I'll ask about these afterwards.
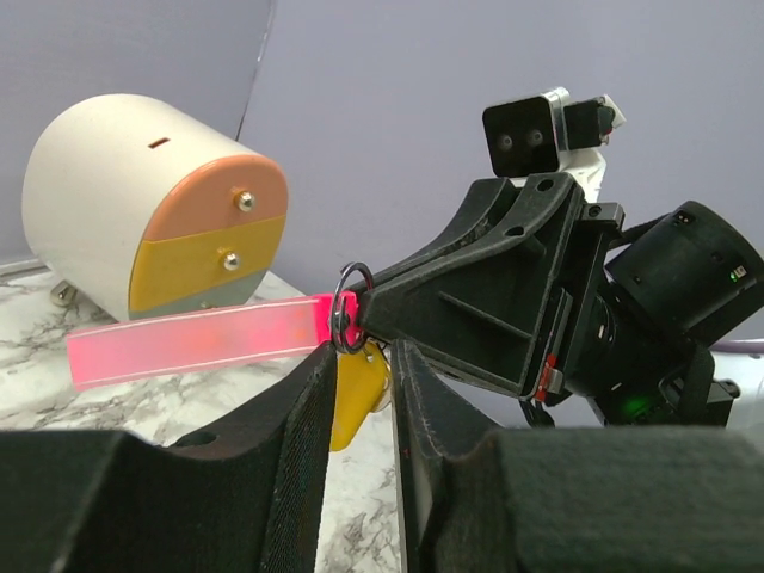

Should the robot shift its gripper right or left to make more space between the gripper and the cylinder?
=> Right.
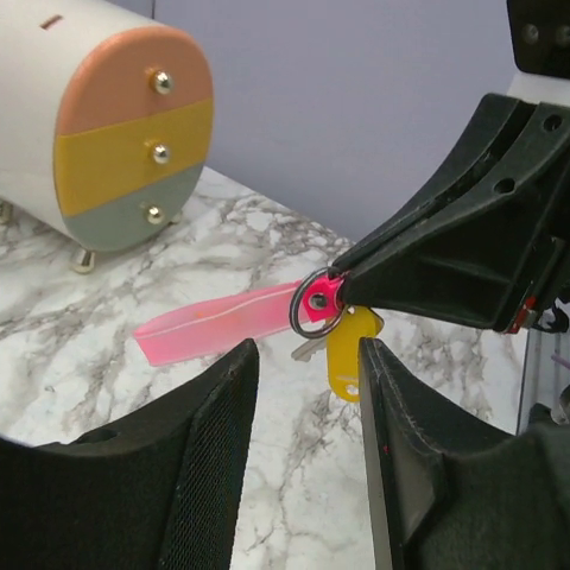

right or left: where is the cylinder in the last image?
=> Left.
